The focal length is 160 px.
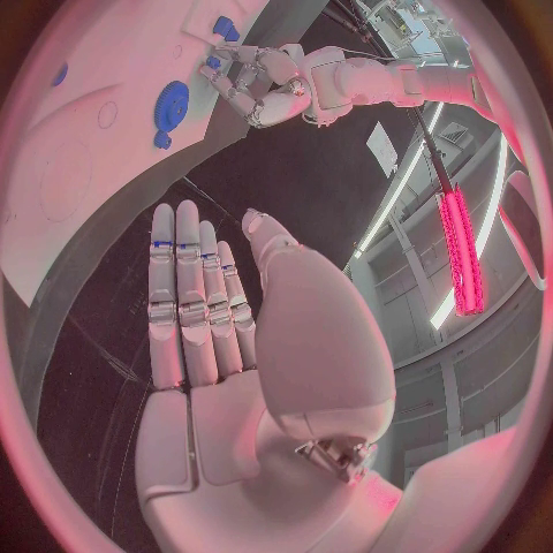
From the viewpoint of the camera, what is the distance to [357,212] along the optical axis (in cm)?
97.4

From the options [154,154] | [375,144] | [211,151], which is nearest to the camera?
[154,154]

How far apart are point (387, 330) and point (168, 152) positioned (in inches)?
125.51

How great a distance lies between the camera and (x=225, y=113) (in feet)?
1.025

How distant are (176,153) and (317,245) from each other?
97.0 cm

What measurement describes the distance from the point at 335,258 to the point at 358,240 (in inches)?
8.38

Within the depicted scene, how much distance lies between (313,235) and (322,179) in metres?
0.311

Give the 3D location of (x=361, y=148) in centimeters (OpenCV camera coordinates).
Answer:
(60.0, -68.5, 79.7)

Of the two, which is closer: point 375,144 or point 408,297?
point 375,144

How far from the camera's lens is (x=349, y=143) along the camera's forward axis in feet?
2.576

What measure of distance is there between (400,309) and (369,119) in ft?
8.290

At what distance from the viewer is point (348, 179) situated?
882mm

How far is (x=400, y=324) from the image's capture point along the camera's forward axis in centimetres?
206.8

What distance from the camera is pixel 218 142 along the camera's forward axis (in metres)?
0.390

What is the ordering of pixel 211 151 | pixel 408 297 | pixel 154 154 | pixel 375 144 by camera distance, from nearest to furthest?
pixel 154 154 < pixel 211 151 < pixel 375 144 < pixel 408 297

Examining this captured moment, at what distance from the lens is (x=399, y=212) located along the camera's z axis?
2.492m

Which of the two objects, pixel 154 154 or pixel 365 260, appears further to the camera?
pixel 365 260

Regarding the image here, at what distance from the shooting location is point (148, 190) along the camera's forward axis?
20.8 centimetres

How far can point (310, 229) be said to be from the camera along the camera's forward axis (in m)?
1.016

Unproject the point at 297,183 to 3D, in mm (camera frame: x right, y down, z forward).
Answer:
(165, -460, 892)

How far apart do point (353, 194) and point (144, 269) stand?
1.275 metres

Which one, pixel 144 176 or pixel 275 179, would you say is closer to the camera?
pixel 144 176

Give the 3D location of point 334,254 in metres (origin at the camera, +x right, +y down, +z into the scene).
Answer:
(0.471, -0.130, 1.092)
